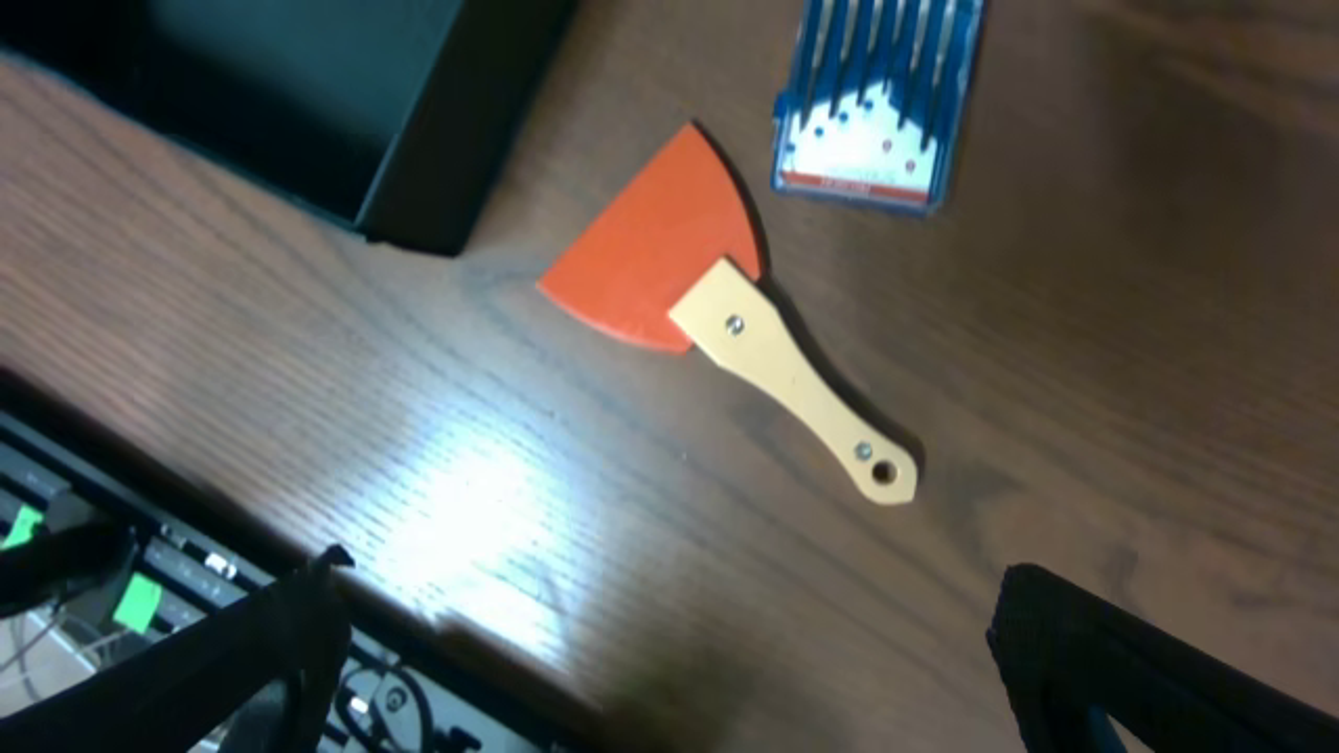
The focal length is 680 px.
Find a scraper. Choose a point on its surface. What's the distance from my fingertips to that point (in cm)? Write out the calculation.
Where the fingertips would meet: at (661, 622), depth: about 9.5 cm
Scraper: at (653, 279), depth: about 29.5 cm
Ahead = object depth - fingertip depth = 29.5 - 9.5 = 20.0 cm
Right of the fingertips: about -0.4 cm
Down from the fingertips: about -7.5 cm
Distance = sqrt(ahead^2 + right^2 + down^2) = sqrt(20.0^2 + (-0.4)^2 + (-7.5)^2) = 21.4 cm
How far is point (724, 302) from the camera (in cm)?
28.6
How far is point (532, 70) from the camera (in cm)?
29.6
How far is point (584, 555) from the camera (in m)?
0.316
